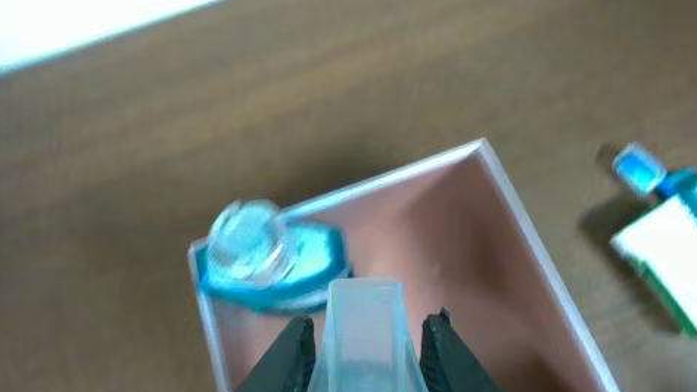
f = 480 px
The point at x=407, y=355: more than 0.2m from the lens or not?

nope

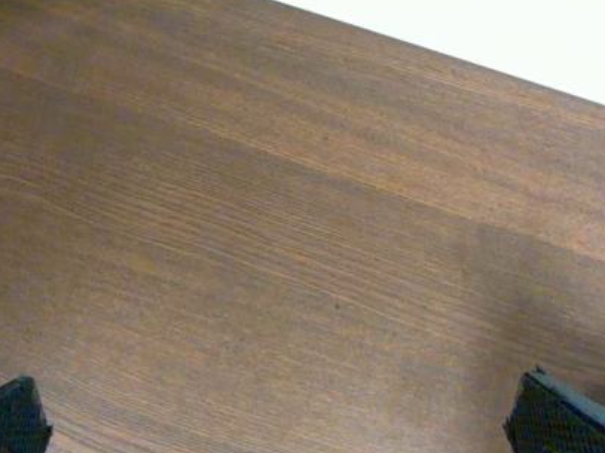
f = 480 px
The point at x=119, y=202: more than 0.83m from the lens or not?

nope

